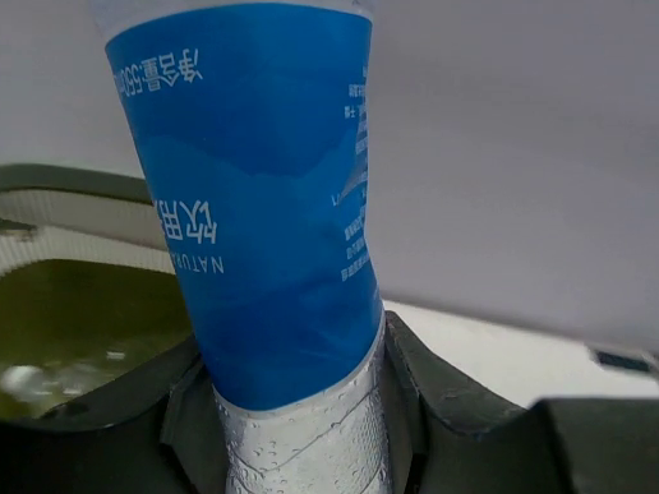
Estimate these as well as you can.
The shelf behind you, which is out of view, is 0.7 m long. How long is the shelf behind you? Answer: The shelf is 0.7 m long.
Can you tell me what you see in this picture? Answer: A bottle with a blue label, its lettering upside down, is held between black gripper fingers, with a blurry olive-green container to the left and a pale grey background.
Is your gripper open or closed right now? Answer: It is closed around a bottle.
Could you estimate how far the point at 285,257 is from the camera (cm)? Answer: 9.6 cm.
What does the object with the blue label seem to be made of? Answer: It seems to be made of clear plastic.
